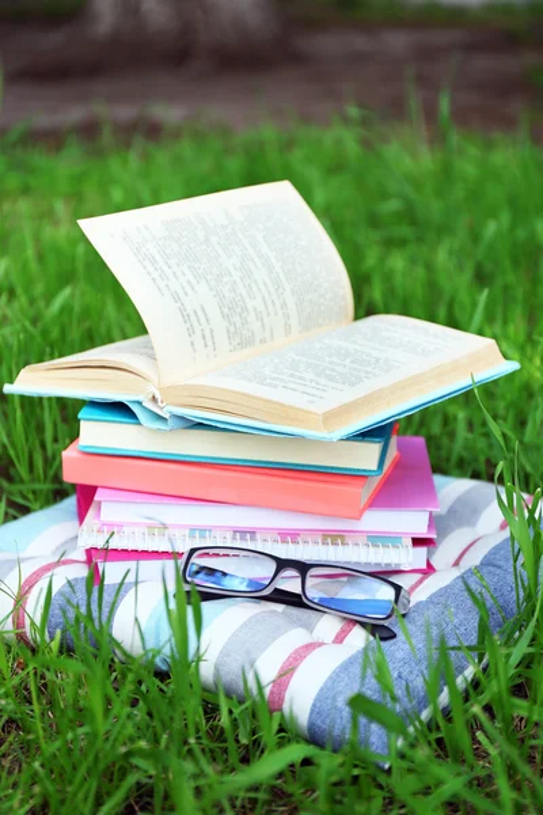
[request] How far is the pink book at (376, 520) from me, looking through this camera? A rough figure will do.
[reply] 91 cm.
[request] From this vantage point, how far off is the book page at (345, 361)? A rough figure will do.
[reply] 92 cm.
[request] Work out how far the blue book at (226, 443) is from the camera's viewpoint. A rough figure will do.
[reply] 91 cm.
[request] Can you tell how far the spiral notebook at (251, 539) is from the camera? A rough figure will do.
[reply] 92 cm.
